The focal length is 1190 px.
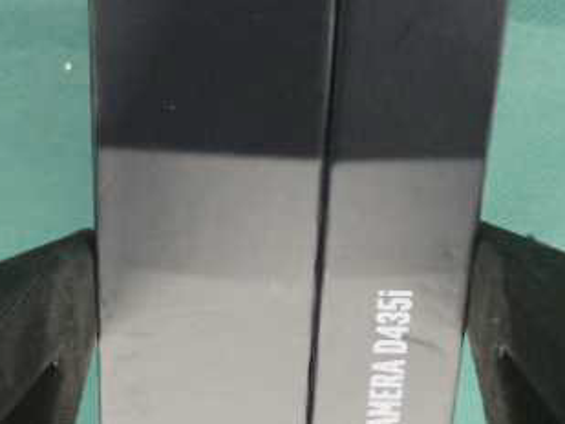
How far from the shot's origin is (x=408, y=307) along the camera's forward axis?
0.474 feet

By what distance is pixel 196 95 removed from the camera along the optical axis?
128 millimetres

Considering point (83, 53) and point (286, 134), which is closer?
point (286, 134)

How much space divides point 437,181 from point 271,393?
0.115 ft

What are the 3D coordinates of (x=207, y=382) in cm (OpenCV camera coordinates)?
(-0.9, 2.1, 14.8)

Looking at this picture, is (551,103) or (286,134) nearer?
(286,134)

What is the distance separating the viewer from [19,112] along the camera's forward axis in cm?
27.6

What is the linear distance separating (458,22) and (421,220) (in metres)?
0.025

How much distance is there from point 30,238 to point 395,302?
163 millimetres

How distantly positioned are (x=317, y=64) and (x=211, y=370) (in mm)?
42

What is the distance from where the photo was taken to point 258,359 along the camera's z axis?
5.76 inches

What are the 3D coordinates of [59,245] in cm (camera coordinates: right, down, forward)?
(-2.7, 0.4, 14.2)

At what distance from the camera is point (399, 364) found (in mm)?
148

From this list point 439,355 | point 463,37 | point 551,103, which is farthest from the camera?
point 551,103

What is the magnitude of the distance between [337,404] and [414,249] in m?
0.024

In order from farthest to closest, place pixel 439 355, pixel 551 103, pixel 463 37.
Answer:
pixel 551 103
pixel 439 355
pixel 463 37

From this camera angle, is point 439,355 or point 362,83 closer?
point 362,83

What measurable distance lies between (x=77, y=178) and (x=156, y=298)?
0.476ft

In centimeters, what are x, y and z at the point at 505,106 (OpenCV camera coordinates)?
(5.0, -2.3, 26.5)

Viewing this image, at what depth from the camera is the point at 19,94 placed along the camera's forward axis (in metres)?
0.275

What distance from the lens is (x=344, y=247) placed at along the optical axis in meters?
0.139

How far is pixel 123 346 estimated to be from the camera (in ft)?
0.474

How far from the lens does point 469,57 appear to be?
0.128m
